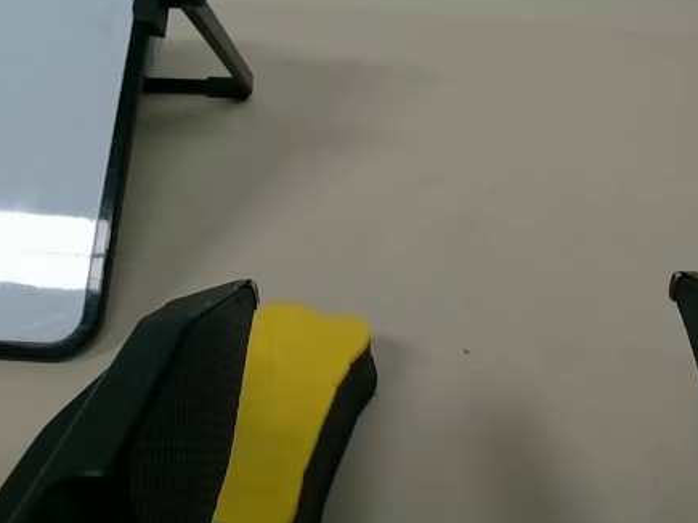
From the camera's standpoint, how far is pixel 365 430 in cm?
17.3

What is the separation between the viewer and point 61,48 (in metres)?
0.21

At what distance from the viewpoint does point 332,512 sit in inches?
6.13

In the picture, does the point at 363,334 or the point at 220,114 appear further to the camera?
the point at 220,114

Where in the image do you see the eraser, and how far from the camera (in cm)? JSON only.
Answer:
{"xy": [286, 422], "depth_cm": 14.9}

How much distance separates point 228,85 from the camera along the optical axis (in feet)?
1.00

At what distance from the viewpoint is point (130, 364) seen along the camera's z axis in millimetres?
72

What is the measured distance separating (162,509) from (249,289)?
0.140 ft

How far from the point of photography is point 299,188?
25.4 cm

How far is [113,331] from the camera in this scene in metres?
0.20

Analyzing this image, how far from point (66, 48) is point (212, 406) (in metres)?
0.18

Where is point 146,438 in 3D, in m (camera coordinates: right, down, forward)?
(-0.020, 0.018, 0.065)

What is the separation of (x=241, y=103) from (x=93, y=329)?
15.1cm

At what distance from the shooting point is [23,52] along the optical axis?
21.5 centimetres

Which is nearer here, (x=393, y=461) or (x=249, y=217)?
(x=393, y=461)

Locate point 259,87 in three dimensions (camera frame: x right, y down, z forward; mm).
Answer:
(-45, -88, 321)

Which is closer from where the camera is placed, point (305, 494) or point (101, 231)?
point (305, 494)

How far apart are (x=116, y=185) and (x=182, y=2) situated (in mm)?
70
